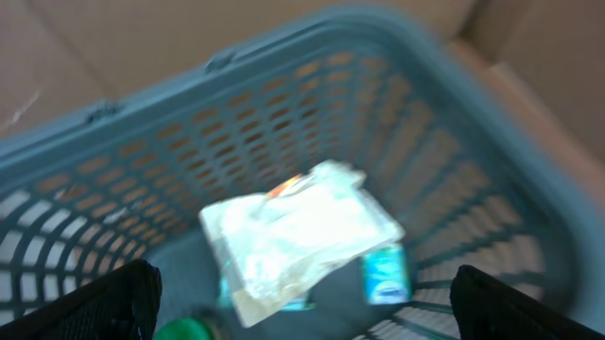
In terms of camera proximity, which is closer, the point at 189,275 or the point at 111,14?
the point at 111,14

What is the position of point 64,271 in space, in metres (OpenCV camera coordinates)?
(-0.251, 0.106, 0.318)

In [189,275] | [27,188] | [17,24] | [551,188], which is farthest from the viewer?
[189,275]

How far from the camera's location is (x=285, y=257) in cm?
40.9

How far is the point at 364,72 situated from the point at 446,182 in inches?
5.31

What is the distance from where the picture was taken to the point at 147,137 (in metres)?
0.274

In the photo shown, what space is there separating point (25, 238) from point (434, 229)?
402 mm

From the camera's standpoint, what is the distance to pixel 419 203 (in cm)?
34.4

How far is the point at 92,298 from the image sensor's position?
0.069 meters

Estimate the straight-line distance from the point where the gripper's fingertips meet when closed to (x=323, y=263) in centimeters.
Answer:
31.5

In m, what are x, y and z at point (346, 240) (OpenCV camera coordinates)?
(0.056, 0.091, 0.403)

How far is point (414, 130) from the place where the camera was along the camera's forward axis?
0.982ft

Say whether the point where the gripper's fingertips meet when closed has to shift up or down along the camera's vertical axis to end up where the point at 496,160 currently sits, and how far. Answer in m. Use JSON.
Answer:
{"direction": "up", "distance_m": 0.042}

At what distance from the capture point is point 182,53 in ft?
1.300

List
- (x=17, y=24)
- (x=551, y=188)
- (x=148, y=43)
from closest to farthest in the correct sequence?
(x=551, y=188) < (x=17, y=24) < (x=148, y=43)

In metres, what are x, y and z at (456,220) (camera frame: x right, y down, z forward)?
(0.147, 0.048, 0.295)

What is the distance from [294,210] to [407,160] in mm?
173

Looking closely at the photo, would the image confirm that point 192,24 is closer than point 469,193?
No

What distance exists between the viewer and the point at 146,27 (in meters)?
0.350

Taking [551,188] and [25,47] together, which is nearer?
[551,188]

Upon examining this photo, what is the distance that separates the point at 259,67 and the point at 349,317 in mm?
322

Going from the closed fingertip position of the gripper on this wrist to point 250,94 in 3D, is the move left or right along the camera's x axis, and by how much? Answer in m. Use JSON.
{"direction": "left", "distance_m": 0.051}

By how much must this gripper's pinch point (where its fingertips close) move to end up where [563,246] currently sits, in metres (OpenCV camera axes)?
(0.162, 0.014, 0.093)

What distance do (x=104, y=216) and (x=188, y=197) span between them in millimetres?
91

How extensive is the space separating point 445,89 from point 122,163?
0.955ft

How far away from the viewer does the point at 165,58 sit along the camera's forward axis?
391 millimetres

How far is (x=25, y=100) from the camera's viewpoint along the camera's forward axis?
34.4 centimetres
